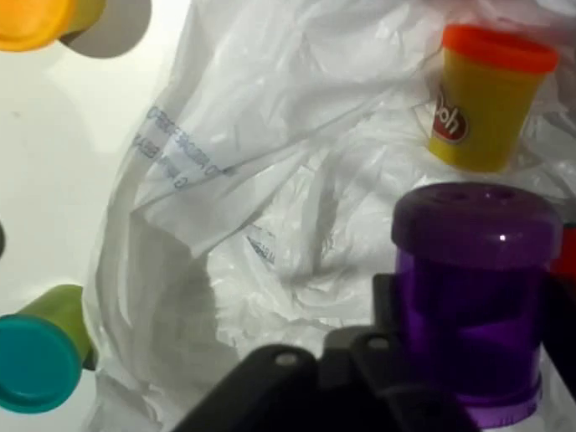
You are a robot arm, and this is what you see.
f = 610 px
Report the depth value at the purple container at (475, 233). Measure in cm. 14.5 cm
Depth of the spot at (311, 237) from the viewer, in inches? 12.4 in
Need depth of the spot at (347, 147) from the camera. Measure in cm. 29.4 cm
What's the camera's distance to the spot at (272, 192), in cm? 30.7 cm
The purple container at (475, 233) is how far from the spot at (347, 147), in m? 0.154 m
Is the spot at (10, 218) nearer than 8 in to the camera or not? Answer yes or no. no
